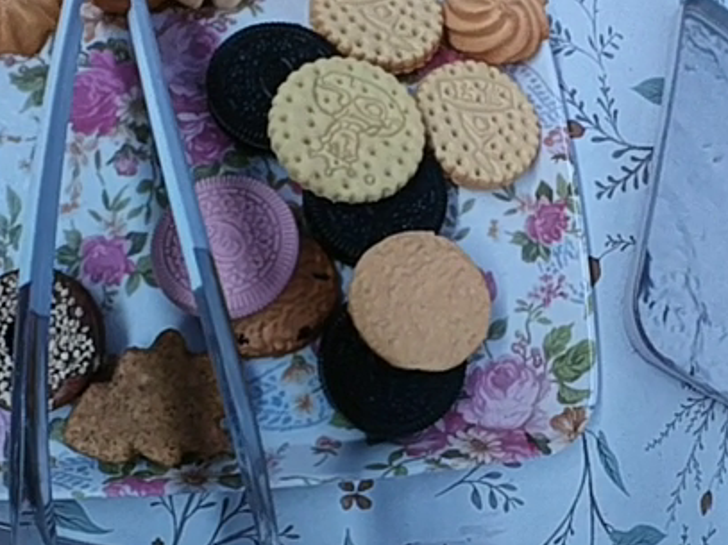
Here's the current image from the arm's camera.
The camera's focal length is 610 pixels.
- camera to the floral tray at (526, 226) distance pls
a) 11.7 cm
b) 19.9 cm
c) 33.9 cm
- b)
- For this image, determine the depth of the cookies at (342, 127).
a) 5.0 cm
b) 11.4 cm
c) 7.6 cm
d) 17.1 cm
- d)
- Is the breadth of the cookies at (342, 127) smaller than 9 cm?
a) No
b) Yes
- b)
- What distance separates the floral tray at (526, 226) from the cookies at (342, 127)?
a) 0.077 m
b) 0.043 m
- a)
